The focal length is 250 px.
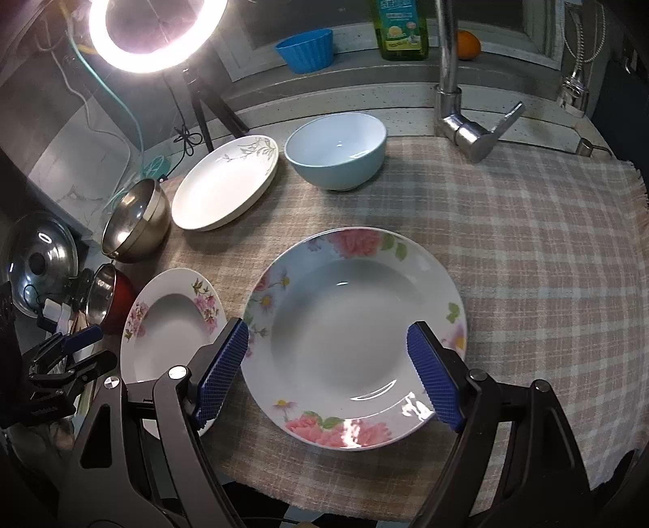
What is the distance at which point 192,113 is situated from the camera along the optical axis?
1.507 feet

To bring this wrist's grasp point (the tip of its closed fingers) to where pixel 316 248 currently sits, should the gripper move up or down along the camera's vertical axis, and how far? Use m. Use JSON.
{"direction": "up", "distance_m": 0.043}

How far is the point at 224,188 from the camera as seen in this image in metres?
0.351

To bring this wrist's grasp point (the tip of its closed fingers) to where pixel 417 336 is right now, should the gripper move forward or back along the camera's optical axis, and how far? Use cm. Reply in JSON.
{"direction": "back", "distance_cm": 3.0}

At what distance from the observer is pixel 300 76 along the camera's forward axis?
0.375 meters

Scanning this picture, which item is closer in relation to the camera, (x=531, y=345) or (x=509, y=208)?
(x=531, y=345)

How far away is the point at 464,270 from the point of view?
0.662 feet

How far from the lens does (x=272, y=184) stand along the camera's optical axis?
0.318 metres

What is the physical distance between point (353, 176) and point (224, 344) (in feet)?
0.636

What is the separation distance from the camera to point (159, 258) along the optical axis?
0.322m

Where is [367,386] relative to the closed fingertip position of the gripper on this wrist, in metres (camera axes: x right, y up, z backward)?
(0.033, -0.068, -0.051)

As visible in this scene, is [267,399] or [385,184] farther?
[385,184]

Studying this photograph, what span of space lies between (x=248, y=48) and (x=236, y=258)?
50.6 centimetres

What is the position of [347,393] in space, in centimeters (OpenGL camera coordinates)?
(1.8, -11.1, -18.0)

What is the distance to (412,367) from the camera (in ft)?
0.560

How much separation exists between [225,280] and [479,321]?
0.264 metres

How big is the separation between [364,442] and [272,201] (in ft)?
0.899

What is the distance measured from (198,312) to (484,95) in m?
0.551

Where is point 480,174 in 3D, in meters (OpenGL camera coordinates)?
(0.183, 0.097, -0.242)

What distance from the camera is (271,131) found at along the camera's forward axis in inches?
17.71

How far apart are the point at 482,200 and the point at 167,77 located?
1.677 ft

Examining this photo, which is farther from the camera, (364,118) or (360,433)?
(364,118)

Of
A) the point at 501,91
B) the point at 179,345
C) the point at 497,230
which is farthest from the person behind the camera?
the point at 501,91

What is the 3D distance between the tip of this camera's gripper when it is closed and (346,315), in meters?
0.090

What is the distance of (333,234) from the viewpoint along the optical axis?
219 mm

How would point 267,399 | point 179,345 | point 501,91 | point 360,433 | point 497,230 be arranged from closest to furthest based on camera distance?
point 360,433, point 267,399, point 497,230, point 179,345, point 501,91

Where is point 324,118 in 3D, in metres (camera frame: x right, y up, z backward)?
(-0.001, 0.168, -0.272)
